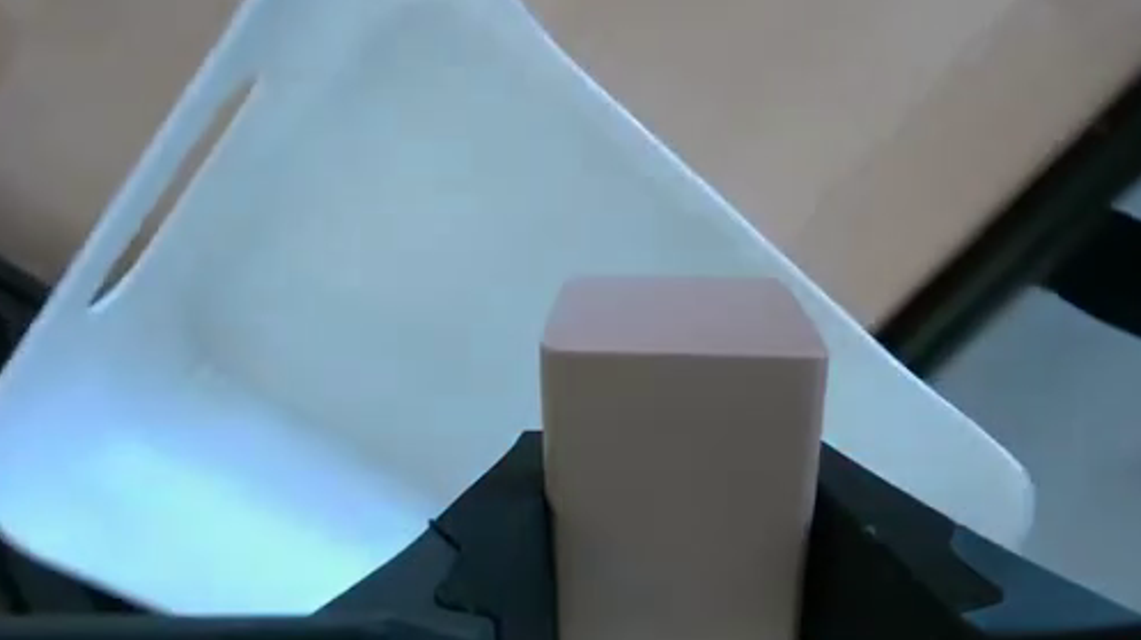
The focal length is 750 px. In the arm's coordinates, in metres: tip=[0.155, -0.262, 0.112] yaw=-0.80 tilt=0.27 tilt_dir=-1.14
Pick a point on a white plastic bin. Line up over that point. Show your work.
White plastic bin: pixel (308, 264)
Where the gripper would land: (656, 470)
Gap right in the picture ≈ -0.059 m
Gap up in the picture ≈ -0.004 m
Picture right, in the arm's axes = (cos(yaw), sin(yaw)) = (cos(-0.80), sin(-0.80)) = (0.697, -0.717)
Picture up, in the arm's axes = (-sin(yaw), cos(yaw)) = (0.717, 0.697)
Move = gap right * picture right + gap up * picture up = -0.059 * (0.697, -0.717) + (-0.004) * (0.717, 0.697) = (-0.044, 0.040) m
New position = tip + move = (0.155, -0.262) + (-0.044, 0.040) = (0.111, -0.222) m
Distance to move = sqrt((-0.044)^2 + 0.040^2) = 0.059 m
Lined up before moving (within 0.02 m)? 0.059 >= 0.02, so no
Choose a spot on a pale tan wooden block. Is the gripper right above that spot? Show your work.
Pale tan wooden block: pixel (678, 471)
Where the gripper would land: (656, 470)
Gap right in the picture ≈ -0.007 m (measured parallel to the ground, though from here the point appears right of the landing spot)
Gap up in the picture ≈ 0.018 m
Picture right, in the arm's axes = (cos(yaw), sin(yaw)) = (cos(-0.80), sin(-0.80)) = (0.697, -0.717)
Picture up, in the arm's axes = (-sin(yaw), cos(yaw)) = (0.717, 0.697)
Move = gap right * picture right + gap up * picture up = -0.007 * (0.697, -0.717) + 0.018 * (0.717, 0.697) = (0.008, 0.018) m
New position = tip + move = (0.155, -0.262) + (0.008, 0.018) = (0.163, -0.244) m
Distance to move = sqrt(0.008^2 + 0.018^2) = 0.01970 m
Lined up (within 0.02 m)? 0.01970 < 0.02, so yes
